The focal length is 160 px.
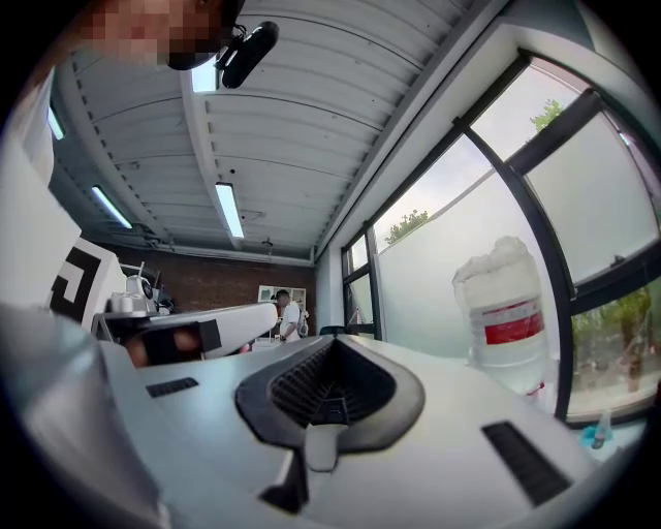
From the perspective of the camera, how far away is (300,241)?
10.967ft

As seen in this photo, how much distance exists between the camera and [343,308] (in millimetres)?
2684

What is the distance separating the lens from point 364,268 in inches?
90.16

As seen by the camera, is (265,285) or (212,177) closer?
(212,177)

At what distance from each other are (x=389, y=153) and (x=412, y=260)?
3.670 ft

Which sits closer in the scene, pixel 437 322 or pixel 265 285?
pixel 437 322

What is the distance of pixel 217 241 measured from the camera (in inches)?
119.88

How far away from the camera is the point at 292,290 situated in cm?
331.9

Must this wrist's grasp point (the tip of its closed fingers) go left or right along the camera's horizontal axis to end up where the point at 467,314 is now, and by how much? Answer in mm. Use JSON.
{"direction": "right", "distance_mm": 442}

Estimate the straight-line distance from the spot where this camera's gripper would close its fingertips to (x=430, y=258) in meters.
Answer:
1.450

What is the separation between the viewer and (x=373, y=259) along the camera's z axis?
2.056m

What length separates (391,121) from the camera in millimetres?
1111

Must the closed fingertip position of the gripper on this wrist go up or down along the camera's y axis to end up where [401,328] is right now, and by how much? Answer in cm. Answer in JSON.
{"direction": "down", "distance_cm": 66.5}

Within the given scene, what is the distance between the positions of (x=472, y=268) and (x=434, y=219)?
3.458 feet

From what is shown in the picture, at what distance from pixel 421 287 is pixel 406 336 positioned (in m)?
0.538

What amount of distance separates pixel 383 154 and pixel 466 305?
5.087 feet

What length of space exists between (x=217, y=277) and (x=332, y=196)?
2.958 m

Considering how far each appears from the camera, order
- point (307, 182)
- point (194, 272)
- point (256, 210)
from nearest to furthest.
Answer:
point (307, 182), point (256, 210), point (194, 272)

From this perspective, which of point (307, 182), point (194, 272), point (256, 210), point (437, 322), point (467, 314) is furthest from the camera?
point (194, 272)

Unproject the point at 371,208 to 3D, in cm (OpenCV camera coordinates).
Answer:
(48.0, -71.1, 200.5)

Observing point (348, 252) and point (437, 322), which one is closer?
point (437, 322)

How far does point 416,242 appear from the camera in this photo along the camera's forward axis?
1.439 m

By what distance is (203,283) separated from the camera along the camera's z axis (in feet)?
9.083

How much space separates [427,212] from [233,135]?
82.94 inches

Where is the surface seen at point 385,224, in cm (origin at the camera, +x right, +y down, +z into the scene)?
(66.1, -47.7, 196.6)

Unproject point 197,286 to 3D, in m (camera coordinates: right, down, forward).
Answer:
(-2.997, 0.563, 2.699)

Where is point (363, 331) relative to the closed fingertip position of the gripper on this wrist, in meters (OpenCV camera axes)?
(0.399, 0.956, 1.989)
